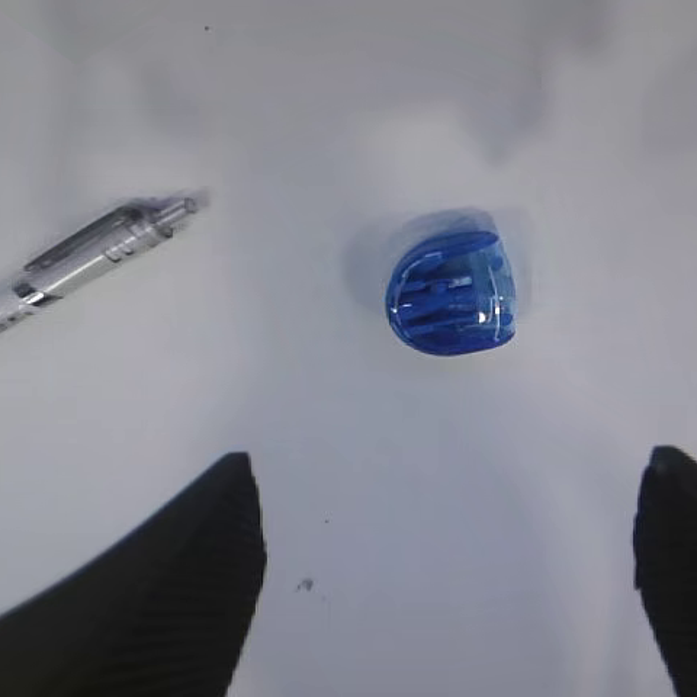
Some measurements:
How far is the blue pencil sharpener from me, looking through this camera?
22.2 centimetres
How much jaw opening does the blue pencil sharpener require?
4.0 centimetres
